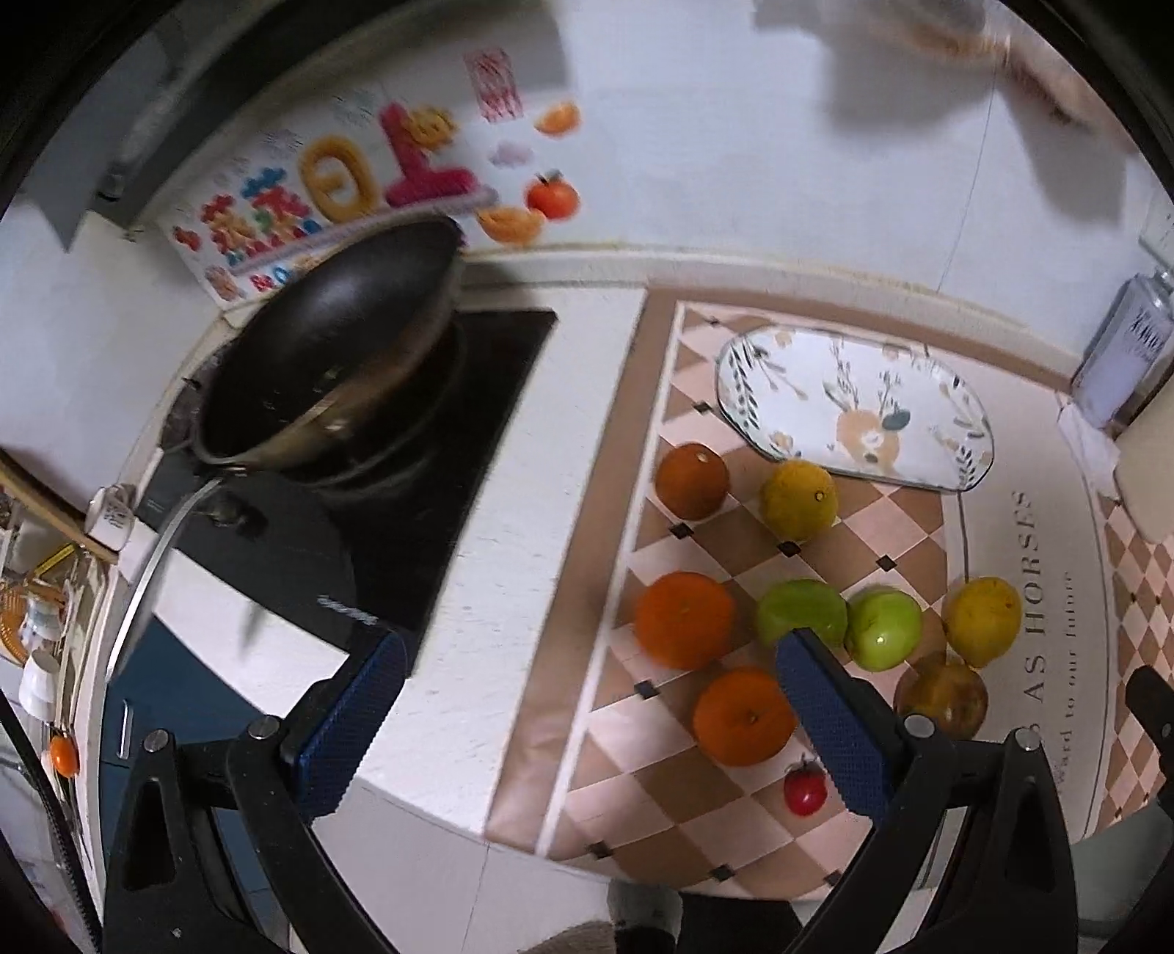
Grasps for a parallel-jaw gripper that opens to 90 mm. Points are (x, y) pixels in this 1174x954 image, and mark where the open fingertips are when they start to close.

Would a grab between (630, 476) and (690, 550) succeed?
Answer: No

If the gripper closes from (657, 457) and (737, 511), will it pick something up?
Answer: Yes

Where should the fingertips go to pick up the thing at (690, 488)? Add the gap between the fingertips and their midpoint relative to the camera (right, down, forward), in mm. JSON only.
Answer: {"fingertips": [[641, 484], [741, 492]], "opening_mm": 75, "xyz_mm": [72, -8, 326]}

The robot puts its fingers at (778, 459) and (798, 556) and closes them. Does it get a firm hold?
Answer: Yes

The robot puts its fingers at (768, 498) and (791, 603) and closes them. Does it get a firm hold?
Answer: No

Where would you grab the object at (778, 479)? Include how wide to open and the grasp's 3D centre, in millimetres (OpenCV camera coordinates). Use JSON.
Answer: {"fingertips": [[750, 481], [843, 533]], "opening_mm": 80, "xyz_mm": [148, 6, 303]}

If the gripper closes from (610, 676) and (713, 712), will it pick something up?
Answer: No

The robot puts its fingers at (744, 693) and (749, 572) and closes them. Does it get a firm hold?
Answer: No

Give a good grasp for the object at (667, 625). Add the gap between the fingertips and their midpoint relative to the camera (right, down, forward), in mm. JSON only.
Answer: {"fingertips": [[622, 616], [743, 635]], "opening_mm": 83, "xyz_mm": [61, 85, 290]}

